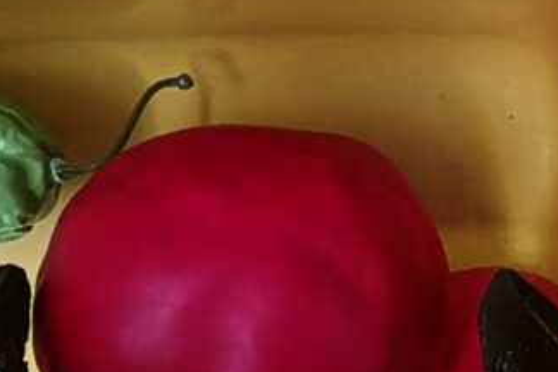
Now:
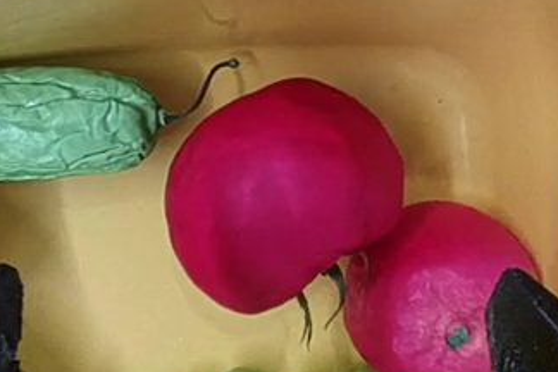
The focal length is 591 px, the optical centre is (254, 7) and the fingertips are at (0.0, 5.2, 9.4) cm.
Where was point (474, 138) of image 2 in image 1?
[555, 176]
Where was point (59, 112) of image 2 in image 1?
out of view
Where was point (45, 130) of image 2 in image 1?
out of view
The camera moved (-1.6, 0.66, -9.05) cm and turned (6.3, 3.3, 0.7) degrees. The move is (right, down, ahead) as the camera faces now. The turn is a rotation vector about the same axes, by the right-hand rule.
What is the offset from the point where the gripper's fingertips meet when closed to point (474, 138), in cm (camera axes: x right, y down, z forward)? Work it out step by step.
Same point in image 1: (555, 176)
Lens distortion: noticeable, but triangulation still works here
With the camera's turn undone = (555, 176) rotated by (-6.3, -3.3, -0.7) degrees = (526, 239)
Parallax in y = 239 - 138 = 101 px
Pixels from centre = 239 - 7 = 232 px
Depth = (focal length × move down - pixels from centre × move ahead) / parallax = (591 × 0.66 - 232 × (-9.05)) / 101 = (390.06 - (-2099.6)) / 101 = 2489.66 / 101 = 24.7 cm
Right of the camera ≈ 9.8 cm
Down from the camera ≈ 5.8 cm
Offset = (right, down, depth) - fingertips = (9.8, 5.8, 24.7) - (0.0, 5.2, 9.4) = (9.8, 0.6, 15.3) cm
Would the fingertips close on that exact spot? no
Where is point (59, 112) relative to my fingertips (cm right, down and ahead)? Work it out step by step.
Same point in image 1: out of view, so can't triangulate
Depth by eye ≈ 18.3 cm
Right of the camera ≈ -6.3 cm
Down from the camera ≈ 3.4 cm
Offset = (right, down, depth) - fingertips = (-6.3, 3.4, 18.3) - (0.0, 5.2, 9.4) = (-6.3, -1.8, 8.9) cm
Would the fingertips close on that exact spot? no
